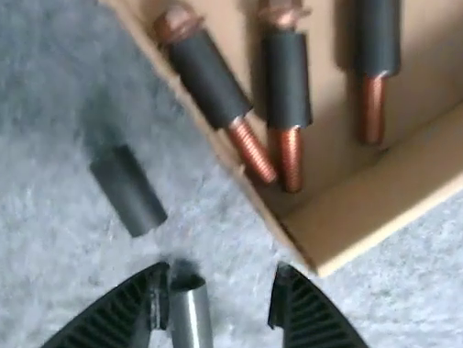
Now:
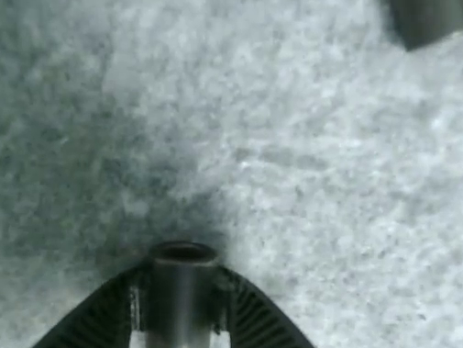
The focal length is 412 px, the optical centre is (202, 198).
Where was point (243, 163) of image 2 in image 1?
[51, 313]
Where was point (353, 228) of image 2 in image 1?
hidden
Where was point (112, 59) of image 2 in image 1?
out of view
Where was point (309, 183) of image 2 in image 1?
hidden
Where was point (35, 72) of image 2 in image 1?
out of view
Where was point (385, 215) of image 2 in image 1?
hidden
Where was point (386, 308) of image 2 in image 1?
out of view
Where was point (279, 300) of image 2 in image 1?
out of view
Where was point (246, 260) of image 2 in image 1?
out of view
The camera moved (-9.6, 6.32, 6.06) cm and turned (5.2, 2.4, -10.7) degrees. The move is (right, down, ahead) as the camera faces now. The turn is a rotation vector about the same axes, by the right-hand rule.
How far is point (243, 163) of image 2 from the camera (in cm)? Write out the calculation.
Same point in image 1: (51, 313)
Lens distortion: small
With the camera's turn undone = (51, 313) rotated by (-5.2, -2.4, 10.7) degrees = (3, 323)
Disparity in x = 3 - 243 = -240 px
Pixels from centre = 3 - 202 = -199 px
Depth = (focal length * move right - pixels from centre * move ahead) / disparity = (412 * (-9.6) - (-199) * 6.06) / (-240) = (-3955.2 - (-1205.94)) / (-240) = -2749.26 / (-240) = 11.5 cm
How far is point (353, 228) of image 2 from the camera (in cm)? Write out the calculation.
Same point in image 1: hidden, so can't triangulate
Depth by eye ~ 12.0 cm
